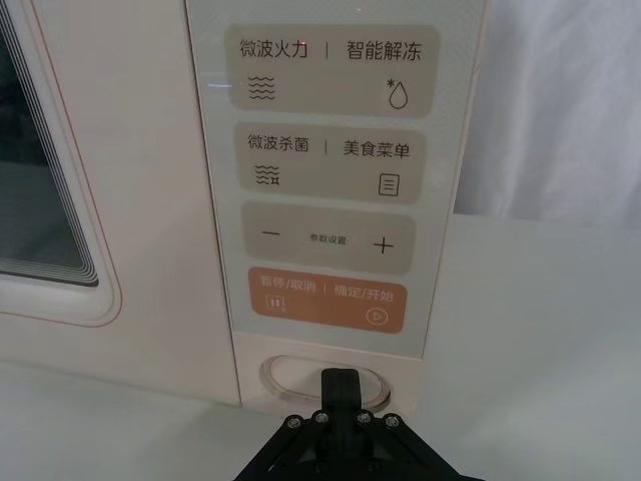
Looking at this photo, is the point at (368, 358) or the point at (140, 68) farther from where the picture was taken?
The point at (368, 358).
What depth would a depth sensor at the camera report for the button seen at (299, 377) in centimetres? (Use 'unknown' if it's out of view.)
It's 17.3 centimeters away.
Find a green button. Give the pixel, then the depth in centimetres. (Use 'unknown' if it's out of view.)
unknown
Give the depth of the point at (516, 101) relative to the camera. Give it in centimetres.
Its depth is about 42.5 centimeters.
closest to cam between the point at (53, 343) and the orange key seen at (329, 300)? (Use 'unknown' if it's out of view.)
That would be the orange key seen at (329, 300).
